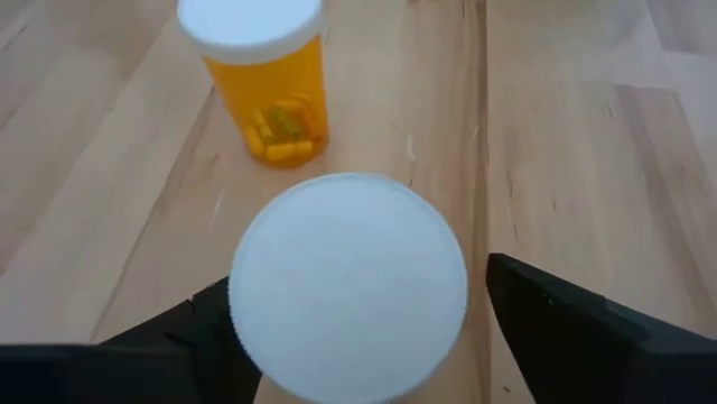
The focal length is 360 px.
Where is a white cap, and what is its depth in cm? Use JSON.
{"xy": [350, 282], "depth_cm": 6.3}
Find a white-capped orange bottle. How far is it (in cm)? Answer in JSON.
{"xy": [254, 35], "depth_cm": 10.4}
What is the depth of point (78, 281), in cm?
13.6
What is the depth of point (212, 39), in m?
0.104
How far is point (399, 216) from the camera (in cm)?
6.8
